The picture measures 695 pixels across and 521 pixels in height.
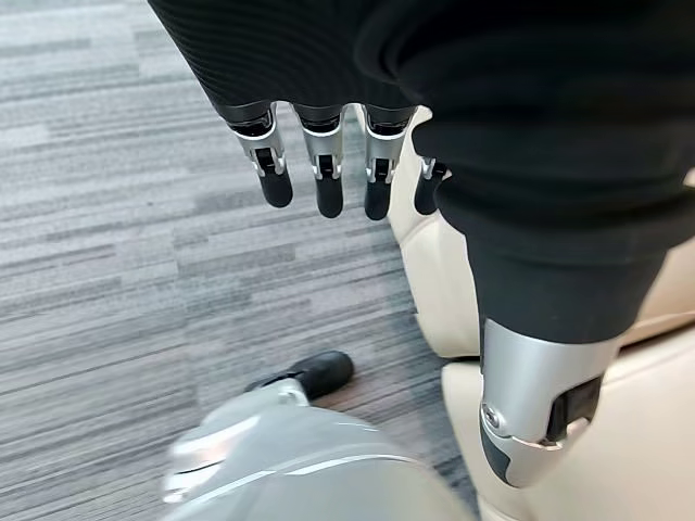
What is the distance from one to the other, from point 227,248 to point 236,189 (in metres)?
0.117

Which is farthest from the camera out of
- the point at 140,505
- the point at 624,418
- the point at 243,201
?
the point at 243,201

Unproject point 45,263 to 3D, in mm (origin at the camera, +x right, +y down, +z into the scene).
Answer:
(-502, -26, 549)

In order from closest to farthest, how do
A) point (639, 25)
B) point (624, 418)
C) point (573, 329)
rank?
point (639, 25) < point (573, 329) < point (624, 418)

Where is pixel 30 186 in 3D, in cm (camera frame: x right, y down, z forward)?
(-54.9, -15.9, 57.2)

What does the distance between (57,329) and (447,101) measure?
27.01 inches

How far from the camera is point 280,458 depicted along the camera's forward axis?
0.622 feet

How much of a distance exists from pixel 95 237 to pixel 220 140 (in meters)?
0.280

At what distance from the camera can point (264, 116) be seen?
0.128 meters

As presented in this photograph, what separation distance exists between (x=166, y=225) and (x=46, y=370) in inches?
11.24

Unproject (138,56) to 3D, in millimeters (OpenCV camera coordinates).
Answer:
(-424, -437, 664)

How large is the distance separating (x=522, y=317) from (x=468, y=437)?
52.8cm

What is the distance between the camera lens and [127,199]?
0.598 m

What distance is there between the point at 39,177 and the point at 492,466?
788 mm

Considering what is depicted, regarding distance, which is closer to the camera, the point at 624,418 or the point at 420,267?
the point at 624,418

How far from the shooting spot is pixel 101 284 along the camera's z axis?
55.7 cm

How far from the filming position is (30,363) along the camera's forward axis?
0.512 m

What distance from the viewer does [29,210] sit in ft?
1.849

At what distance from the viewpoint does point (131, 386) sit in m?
0.531

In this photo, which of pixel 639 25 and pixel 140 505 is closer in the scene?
pixel 639 25

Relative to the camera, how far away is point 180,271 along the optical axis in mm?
585

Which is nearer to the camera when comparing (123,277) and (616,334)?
(616,334)

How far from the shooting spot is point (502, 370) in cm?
7.2
